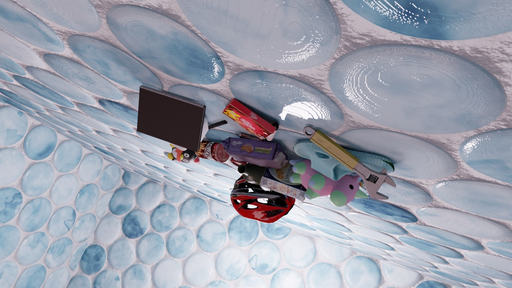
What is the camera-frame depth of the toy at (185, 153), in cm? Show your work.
Edge pixels: (168, 152), (199, 162)
Actual size across the line of sight ≈ 13.0 cm
Size in pixels = √((199 - 168)² + (162 - 152)²) = 33 px
Focal length ≈ 370 px
Distance from the camera = focal length · actual size / size in pixels = 370 · 13.0 / 33 = 145.8 cm
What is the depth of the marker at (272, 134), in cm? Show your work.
Edge pixels: (276, 122), (268, 141)
Actual size across the line of sight ≈ 5.7 cm
Size in pixels = √((276 - 268)² + (141 - 122)²) = 21 px
Distance from the camera = focal length · actual size / size in pixels = 370 · 5.7 / 21 = 100.4 cm
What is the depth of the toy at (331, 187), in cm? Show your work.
Edge pixels: (292, 173), (367, 197)
Actual size across the line of sight ≈ 23.2 cm
Size in pixels = √((367 - 292)² + (197 - 173)²) = 79 px
Distance from the camera = focal length · actual size / size in pixels = 370 · 23.2 / 79 = 108.7 cm
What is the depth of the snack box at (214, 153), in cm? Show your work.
Edge pixels: (195, 152), (228, 159)
Actual size across the line of sight ≈ 12.4 cm
Size in pixels = √((228 - 195)² + (159 - 152)²) = 34 px
Distance from the camera = focal length · actual size / size in pixels = 370 · 12.4 / 34 = 134.9 cm
